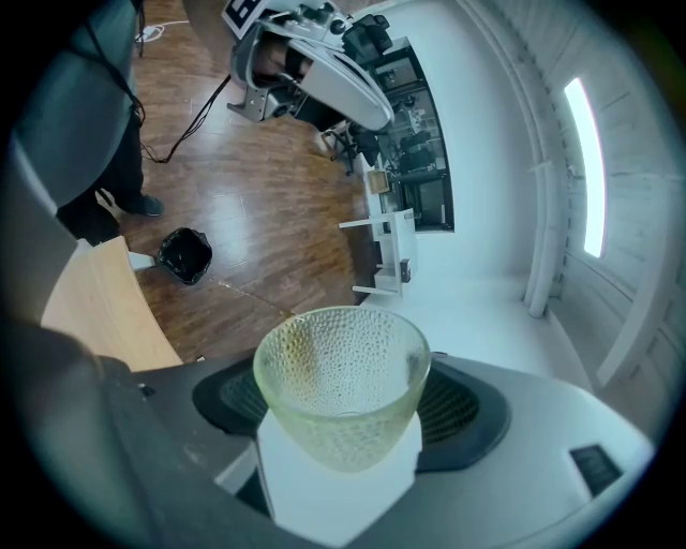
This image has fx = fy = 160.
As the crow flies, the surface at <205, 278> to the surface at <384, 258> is 209 cm.
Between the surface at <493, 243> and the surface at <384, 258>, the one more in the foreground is the surface at <493, 243>.
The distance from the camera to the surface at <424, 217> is 214 cm.
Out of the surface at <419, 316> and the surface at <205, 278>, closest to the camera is the surface at <205, 278>.
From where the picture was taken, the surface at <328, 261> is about 157 cm away.
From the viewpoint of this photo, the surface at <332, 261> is 161 cm away.
